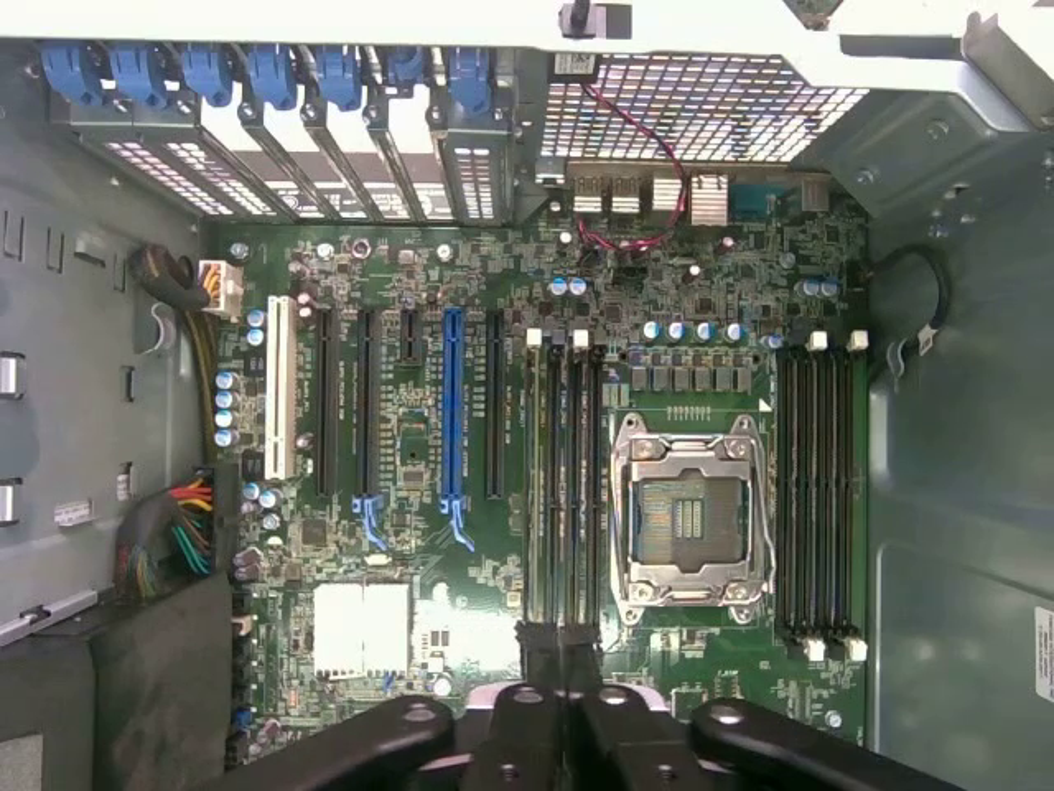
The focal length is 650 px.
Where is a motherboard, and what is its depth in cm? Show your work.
Location: (496, 429)
Opposite edges: (244, 485), (865, 469)
Size in the image = sqrt((865 - 244)^2 + (485 - 469)^2) = 621 px
Actual size ≈ 30.4 cm
Distance from the camera = focal length * actual size / size in the image = 650 * 30.4 / 621 = 31.8 cm
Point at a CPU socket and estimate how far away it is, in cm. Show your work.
Location: (689, 519)
Opposite edges: (690, 436), (693, 606)
Size in the image = sqrt((693 - 690)^2 + (606 - 436)^2) = 170 px
Actual size ≈ 8.3 cm
Distance from the camera = focal length * actual size / size in the image = 650 * 8.3 / 170 = 31.7 cm
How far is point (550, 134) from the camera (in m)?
0.261
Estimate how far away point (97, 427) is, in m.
0.237
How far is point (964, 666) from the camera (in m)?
0.257
